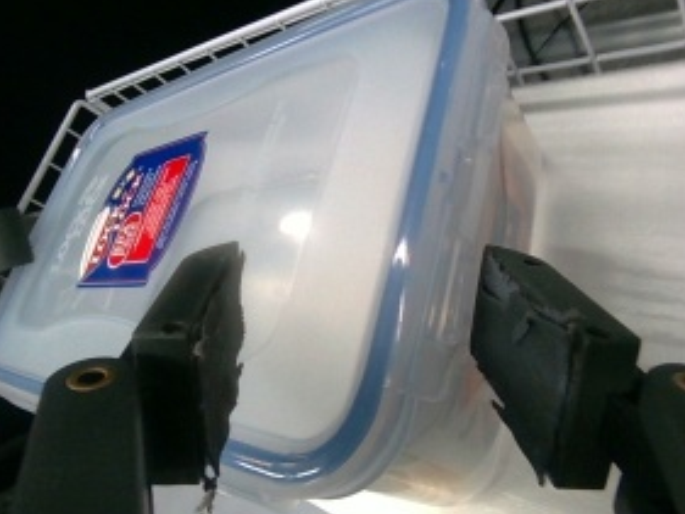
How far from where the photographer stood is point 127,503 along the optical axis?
46 mm

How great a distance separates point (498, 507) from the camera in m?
0.306

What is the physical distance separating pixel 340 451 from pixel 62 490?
0.154 ft

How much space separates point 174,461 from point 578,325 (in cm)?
5.7

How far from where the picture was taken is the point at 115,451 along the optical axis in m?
0.052

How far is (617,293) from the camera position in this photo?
0.321 metres

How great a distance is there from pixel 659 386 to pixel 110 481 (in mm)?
65

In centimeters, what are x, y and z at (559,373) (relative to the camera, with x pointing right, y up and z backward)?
(2.9, -1.6, -7.2)

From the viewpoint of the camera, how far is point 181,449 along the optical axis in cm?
7.1

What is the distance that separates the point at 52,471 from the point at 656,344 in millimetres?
318

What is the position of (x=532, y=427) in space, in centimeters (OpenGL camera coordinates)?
(2.8, -2.5, -8.0)

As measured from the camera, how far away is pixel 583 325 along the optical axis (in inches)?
2.76

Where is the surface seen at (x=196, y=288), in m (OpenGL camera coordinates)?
(-0.023, -0.005, -0.080)

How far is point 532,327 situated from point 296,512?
1.209 feet

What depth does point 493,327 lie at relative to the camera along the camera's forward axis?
3.59 inches

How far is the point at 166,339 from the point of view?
0.067 meters

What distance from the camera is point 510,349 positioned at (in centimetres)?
8.6
